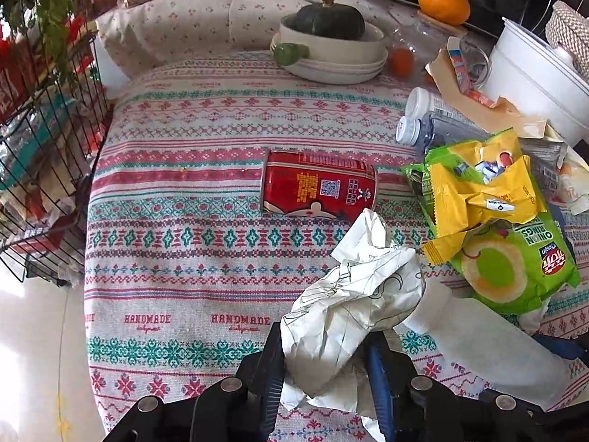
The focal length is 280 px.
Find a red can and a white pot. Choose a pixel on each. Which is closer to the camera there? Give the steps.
Red can: at (301, 183), depth ~ 19.2 cm
White pot: at (537, 77), depth ~ 25.6 cm
Depths: 19.2 < 25.6
Closer to the camera: red can
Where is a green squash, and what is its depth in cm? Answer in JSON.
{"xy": [327, 18], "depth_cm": 27.1}
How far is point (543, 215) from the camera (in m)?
0.23
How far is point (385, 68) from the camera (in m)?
0.37
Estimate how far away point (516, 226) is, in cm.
22.2
